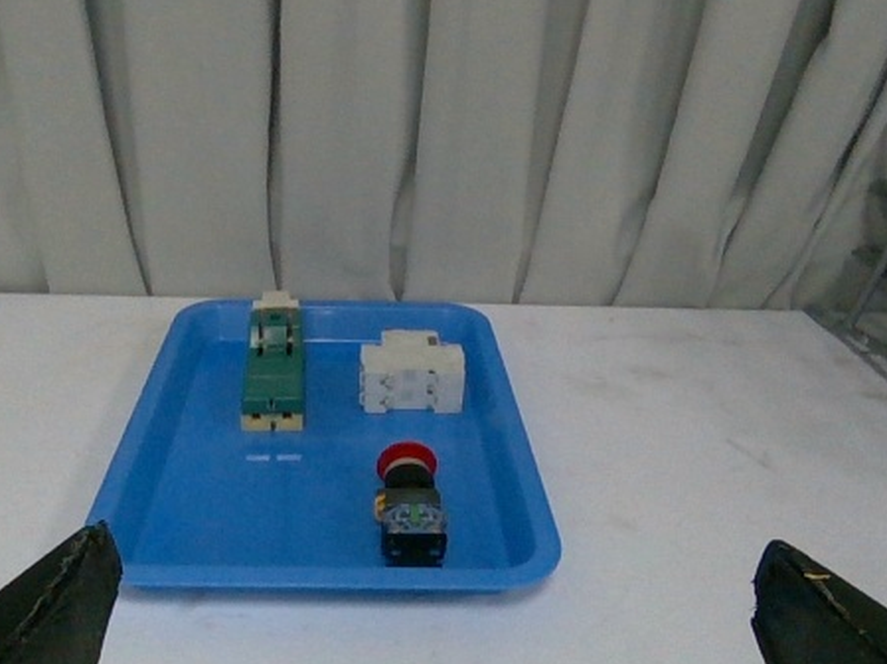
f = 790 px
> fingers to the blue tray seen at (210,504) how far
41.1 cm
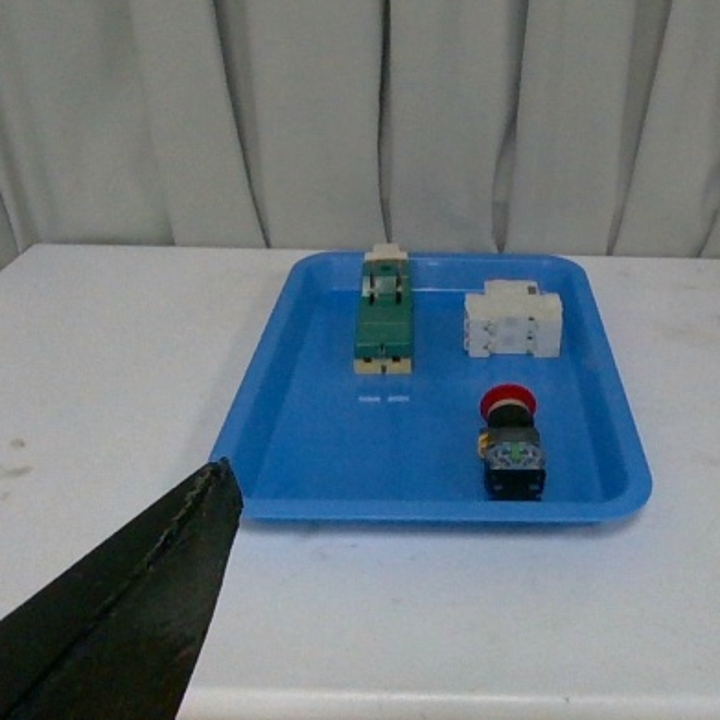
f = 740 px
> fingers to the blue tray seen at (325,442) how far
41.1 cm
